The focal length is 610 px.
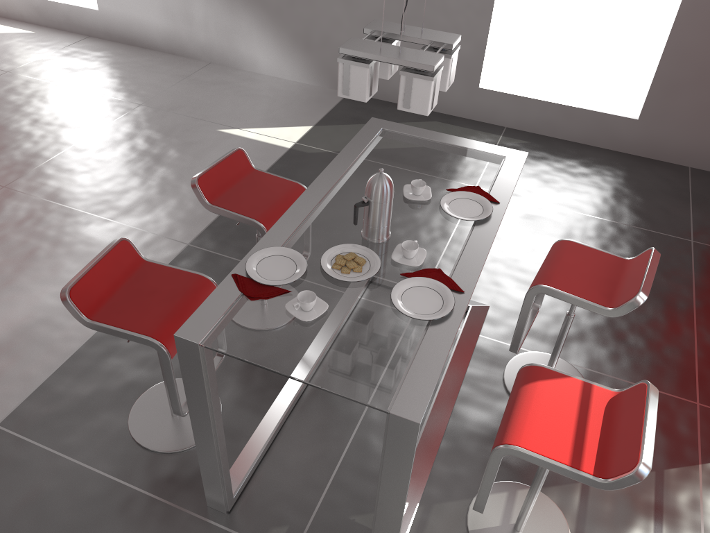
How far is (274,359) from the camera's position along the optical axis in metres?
1.83

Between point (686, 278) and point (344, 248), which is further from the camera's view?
point (686, 278)

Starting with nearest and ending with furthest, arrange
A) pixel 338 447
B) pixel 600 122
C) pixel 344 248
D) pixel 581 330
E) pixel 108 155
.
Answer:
1. pixel 344 248
2. pixel 338 447
3. pixel 581 330
4. pixel 108 155
5. pixel 600 122

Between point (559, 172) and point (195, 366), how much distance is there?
3.69 meters

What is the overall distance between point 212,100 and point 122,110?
0.77m

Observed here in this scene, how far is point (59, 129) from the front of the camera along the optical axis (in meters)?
4.94

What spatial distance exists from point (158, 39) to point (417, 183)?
15.5 feet

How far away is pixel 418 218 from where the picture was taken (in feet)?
8.03

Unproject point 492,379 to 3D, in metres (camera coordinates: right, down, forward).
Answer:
(0.70, 0.58, 3.13)

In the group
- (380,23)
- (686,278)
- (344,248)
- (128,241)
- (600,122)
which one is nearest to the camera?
(380,23)

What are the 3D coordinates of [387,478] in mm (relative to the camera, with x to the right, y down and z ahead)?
(102, 654, 1898)

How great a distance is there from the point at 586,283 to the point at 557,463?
938 millimetres

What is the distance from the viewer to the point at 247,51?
5.92 meters

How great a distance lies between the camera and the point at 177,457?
2.70 meters

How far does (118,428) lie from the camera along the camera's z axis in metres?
2.79

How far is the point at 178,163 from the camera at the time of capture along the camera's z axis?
462 cm

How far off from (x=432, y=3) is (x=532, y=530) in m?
4.07

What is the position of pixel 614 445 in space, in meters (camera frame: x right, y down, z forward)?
(0.82, 0.57, 1.95)

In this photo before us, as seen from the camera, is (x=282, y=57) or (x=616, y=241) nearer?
(x=616, y=241)

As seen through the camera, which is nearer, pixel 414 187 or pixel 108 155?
pixel 414 187

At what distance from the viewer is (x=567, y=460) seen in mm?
1916

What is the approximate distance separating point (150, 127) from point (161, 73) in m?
1.11

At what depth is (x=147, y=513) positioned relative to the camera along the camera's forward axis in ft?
8.17
